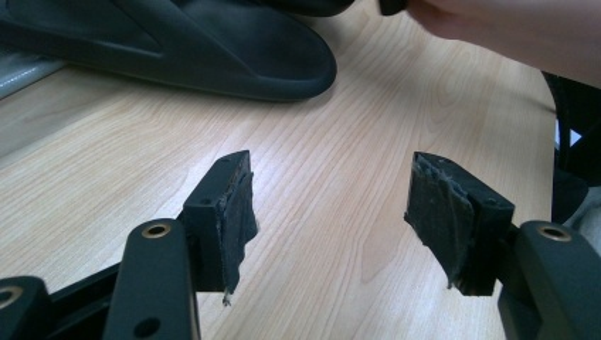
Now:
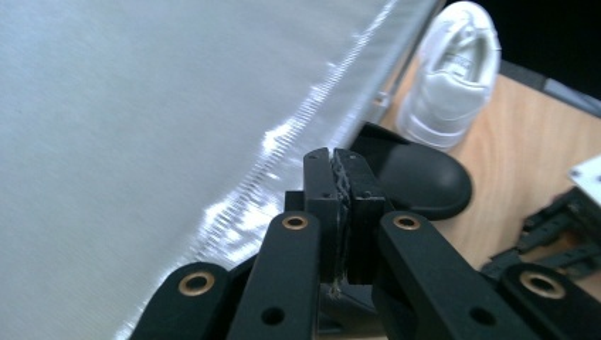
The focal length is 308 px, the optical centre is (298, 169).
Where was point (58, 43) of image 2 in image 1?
out of view
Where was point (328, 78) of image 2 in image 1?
out of view
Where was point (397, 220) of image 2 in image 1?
on the gripper
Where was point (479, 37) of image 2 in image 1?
out of view
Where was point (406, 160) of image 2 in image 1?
out of view
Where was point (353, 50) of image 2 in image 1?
out of view
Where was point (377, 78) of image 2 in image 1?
out of view
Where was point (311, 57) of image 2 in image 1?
out of view
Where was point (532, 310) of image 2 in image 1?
on the gripper
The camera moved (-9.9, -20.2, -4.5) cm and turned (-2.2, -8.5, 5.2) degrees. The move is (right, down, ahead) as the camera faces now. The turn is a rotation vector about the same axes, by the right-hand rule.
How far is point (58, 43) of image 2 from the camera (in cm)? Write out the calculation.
Same point in image 1: out of view, so can't triangulate
Depth ≈ 15.7 cm
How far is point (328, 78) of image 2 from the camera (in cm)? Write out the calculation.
Same point in image 1: out of view, so can't triangulate
Depth ≈ 16.2 cm
